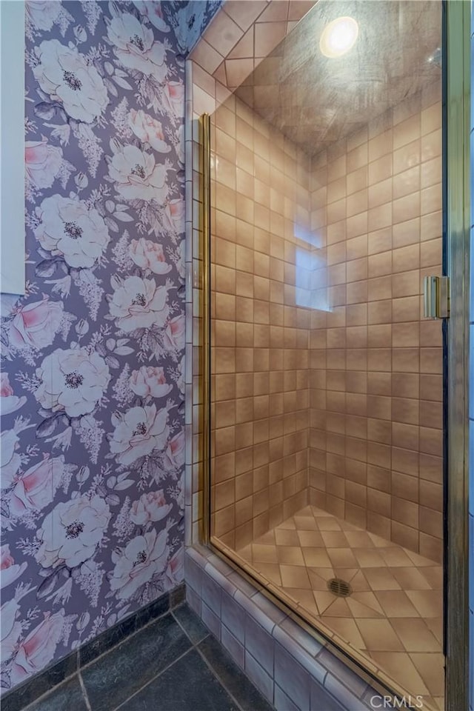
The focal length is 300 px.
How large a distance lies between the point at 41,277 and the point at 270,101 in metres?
1.25

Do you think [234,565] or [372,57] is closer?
[234,565]

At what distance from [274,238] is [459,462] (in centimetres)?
117

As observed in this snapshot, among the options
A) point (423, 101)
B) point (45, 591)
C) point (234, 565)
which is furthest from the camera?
point (423, 101)

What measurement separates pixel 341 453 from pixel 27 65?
1.82 metres

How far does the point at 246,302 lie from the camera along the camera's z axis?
4.23 ft

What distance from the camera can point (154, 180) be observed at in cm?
101

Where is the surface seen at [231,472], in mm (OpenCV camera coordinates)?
(-23, 489, 1232)

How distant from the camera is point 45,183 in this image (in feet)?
2.57

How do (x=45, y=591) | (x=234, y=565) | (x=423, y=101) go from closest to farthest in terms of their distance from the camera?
1. (x=45, y=591)
2. (x=234, y=565)
3. (x=423, y=101)

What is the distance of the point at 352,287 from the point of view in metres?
1.49

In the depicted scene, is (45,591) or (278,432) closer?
(45,591)

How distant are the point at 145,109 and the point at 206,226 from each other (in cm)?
40

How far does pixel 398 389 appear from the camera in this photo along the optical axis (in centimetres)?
134

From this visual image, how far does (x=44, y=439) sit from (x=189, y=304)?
0.62m

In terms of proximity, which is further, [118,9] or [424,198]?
[424,198]

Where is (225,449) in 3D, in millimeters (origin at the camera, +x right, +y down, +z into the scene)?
(-47, 386, 1209)

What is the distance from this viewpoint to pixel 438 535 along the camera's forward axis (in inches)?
44.8

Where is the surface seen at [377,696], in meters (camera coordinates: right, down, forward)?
(0.29, 0.70, 0.61)

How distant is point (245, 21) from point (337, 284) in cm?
104

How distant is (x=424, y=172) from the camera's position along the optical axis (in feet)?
4.04

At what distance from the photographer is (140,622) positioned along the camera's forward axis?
0.96 metres

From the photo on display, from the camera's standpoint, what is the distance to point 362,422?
1.46 m
